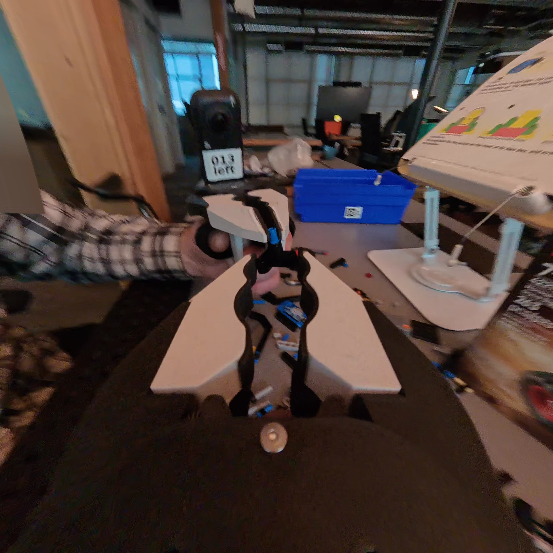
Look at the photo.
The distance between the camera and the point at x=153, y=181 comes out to 0.741 metres.
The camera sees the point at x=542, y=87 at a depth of 0.290 metres.
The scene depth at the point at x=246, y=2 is 2.002 metres.
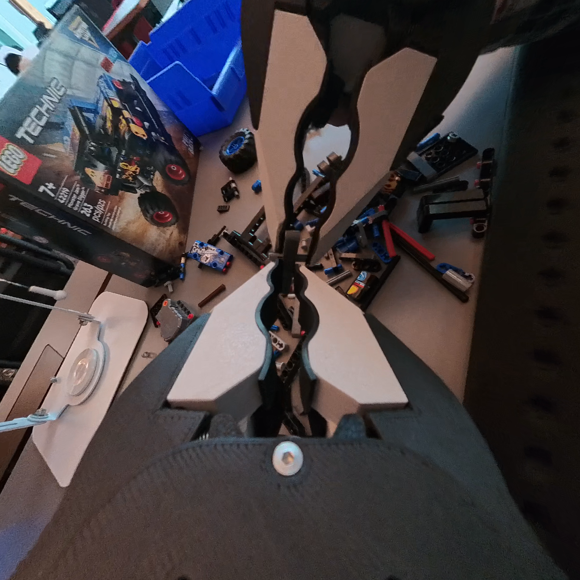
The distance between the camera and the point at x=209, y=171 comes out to 0.382 metres.
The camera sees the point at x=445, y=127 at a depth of 0.211 metres.
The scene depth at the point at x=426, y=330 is 0.162 metres.
